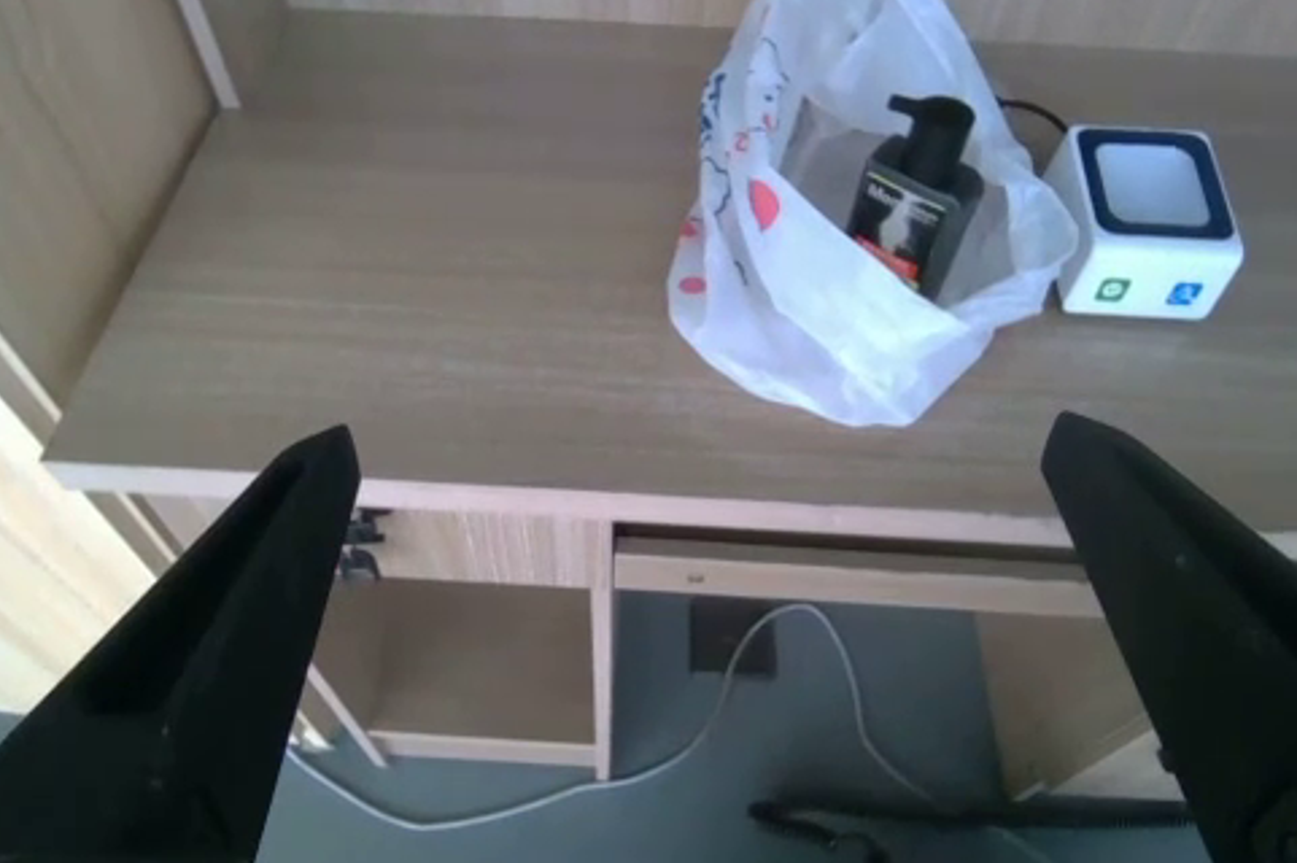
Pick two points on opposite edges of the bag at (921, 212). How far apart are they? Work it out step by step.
True size ≈ 21.5 cm
Endpoints: (699, 169), (1075, 242)
Size in the image = √((1075 - 699)² + (242 - 169)²) = 383 px
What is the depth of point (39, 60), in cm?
48.9
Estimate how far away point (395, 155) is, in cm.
63.5
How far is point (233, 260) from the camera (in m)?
0.570
